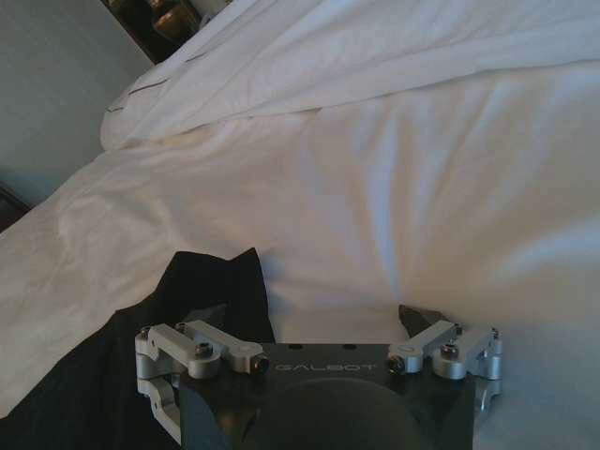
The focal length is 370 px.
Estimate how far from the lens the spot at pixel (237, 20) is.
60.2 cm
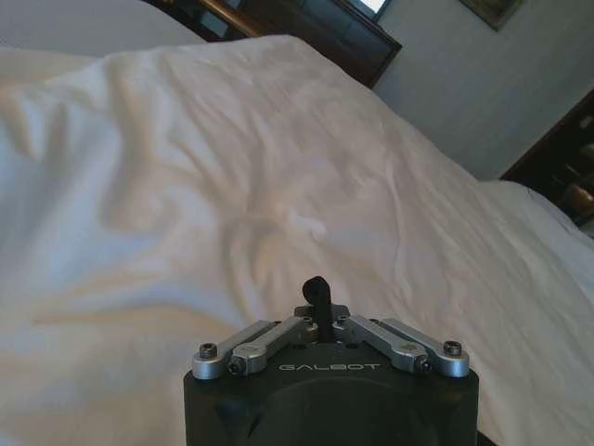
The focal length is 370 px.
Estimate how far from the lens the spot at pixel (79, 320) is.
16.9 cm
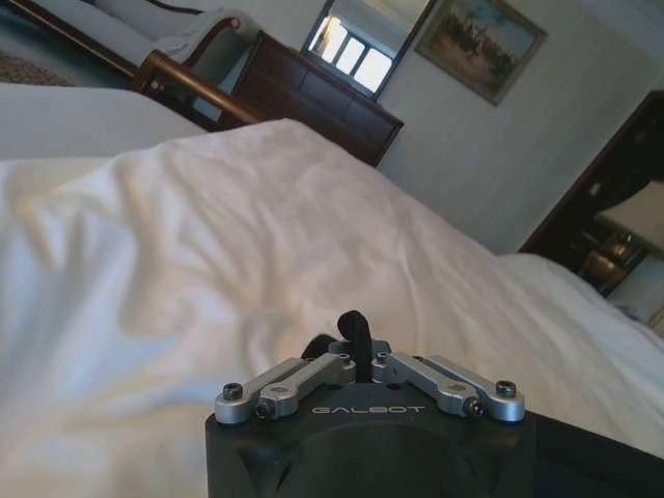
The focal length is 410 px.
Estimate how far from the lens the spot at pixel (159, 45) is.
266.5 cm
